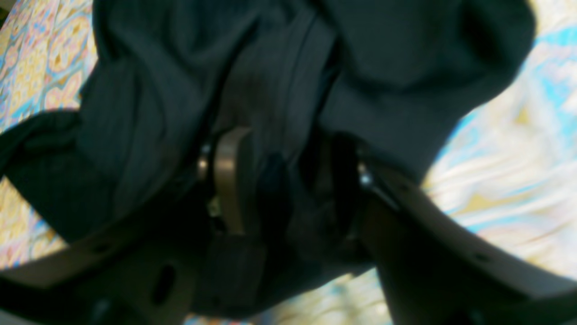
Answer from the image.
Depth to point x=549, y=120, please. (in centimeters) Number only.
13.8
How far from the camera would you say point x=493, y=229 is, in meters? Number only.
0.137
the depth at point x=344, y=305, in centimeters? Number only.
15.3
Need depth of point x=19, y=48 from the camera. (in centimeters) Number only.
35.2
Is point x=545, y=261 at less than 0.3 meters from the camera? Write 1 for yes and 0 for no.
1
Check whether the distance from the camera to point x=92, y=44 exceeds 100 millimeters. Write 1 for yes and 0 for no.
1
